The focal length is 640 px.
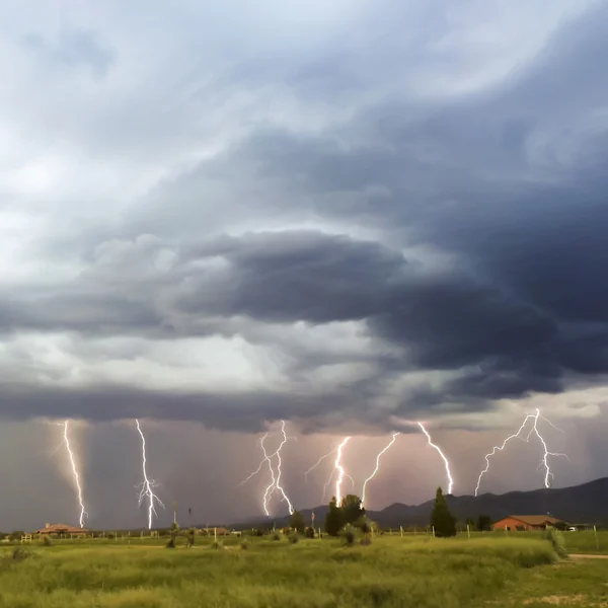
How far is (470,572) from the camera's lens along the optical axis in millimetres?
35594

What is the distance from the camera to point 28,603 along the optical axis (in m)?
25.4

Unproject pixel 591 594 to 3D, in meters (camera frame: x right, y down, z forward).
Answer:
(13.04, 13.18, 28.91)

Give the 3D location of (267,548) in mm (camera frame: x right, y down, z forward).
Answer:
(-3568, 23609, 61438)

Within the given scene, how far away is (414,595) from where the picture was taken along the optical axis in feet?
84.1

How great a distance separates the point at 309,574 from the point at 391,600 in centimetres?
897

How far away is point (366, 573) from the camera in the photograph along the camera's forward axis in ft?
108

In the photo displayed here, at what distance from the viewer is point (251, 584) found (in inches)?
1193

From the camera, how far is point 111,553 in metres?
52.7

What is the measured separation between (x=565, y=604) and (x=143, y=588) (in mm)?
18519

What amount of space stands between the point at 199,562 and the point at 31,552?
1962 centimetres

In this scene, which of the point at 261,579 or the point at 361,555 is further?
the point at 361,555

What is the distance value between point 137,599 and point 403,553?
90.0 feet

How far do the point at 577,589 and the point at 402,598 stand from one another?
437 inches

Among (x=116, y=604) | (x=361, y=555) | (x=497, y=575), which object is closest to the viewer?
(x=116, y=604)

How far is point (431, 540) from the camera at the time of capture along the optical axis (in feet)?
218

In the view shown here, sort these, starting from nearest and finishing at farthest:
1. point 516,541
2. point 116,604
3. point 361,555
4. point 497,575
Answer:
point 116,604
point 497,575
point 361,555
point 516,541

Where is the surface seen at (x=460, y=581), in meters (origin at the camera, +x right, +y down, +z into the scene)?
(7.59, 13.43, 30.86)

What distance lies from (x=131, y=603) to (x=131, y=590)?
5328 mm

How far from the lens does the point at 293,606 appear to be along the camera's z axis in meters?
22.8

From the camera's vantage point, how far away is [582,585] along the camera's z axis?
105 ft

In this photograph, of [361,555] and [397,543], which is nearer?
[361,555]
